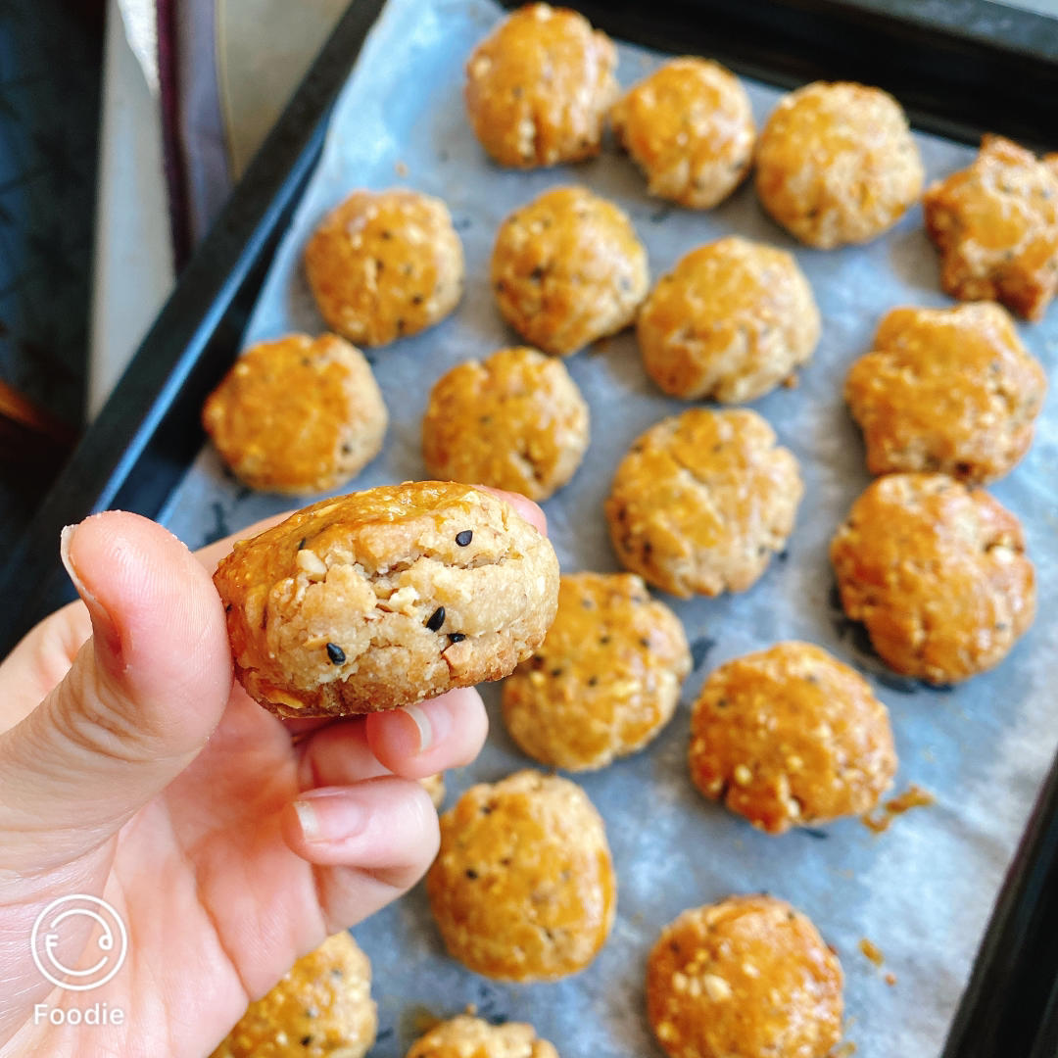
In camera coordinates, the baked cookie ball located at (385,599) has a depth of one hundred sixty-nine millimetres.
In camera coordinates, the crumb on paper located at (898,807) has a depth of two hundred seventy-five millimetres.
From the viewpoint of this photo, the spot at pixel (170,486) is three hundred two millimetres away.
The photo places the spot at pixel (17,753) at a depth of one hundred sixty-nine millimetres.
From the lens, the spot at pixel (403,415) is about three hundred seventeen millimetres away.
From the viewpoint of this photo, the spot at pixel (555,826) is two hundred sixty-five millimetres away.
